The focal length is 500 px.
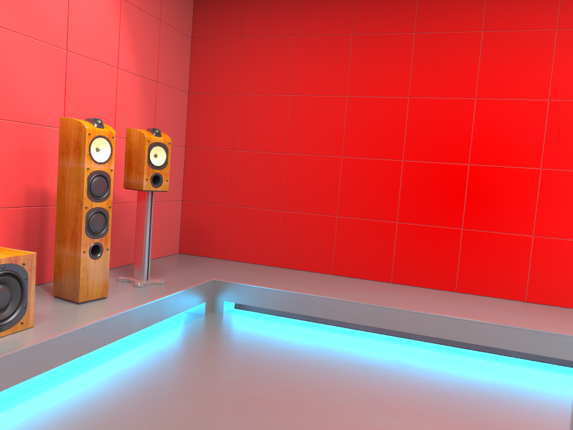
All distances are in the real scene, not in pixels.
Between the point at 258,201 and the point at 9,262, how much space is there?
8.00 feet

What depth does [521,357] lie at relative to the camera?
10.5 ft

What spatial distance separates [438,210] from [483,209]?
327 mm

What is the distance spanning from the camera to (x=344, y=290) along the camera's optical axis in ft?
12.0

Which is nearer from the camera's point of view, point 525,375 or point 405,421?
point 405,421

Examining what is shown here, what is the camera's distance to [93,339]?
2.51 metres

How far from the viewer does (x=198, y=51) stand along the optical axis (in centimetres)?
454

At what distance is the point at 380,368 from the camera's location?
285 cm

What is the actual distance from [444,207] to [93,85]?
274 cm

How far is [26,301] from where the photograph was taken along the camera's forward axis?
231 centimetres

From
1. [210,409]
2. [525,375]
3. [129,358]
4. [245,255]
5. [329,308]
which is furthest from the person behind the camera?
[245,255]

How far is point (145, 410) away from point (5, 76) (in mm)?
1990

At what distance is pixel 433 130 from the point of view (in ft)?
12.7

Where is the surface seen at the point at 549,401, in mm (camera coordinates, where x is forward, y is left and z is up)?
(2562, -1356, -964)

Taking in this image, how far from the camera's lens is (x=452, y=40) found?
3805 mm

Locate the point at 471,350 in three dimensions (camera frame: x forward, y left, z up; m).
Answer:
(3.29, -1.23, -0.90)

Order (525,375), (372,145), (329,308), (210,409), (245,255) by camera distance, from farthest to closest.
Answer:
(245,255)
(372,145)
(329,308)
(525,375)
(210,409)

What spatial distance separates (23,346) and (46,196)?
4.27ft

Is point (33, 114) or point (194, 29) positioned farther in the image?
point (194, 29)

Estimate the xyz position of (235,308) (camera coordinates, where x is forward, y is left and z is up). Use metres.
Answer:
(3.86, 0.39, -0.73)

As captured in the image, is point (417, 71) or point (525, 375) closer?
point (525, 375)

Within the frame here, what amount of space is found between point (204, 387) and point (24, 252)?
3.49 ft

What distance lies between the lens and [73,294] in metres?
2.81
